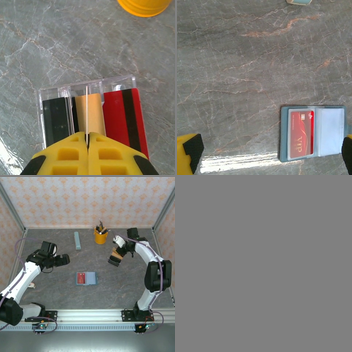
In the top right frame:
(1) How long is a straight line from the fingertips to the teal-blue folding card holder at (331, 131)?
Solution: My estimate: 24.7 centimeters.
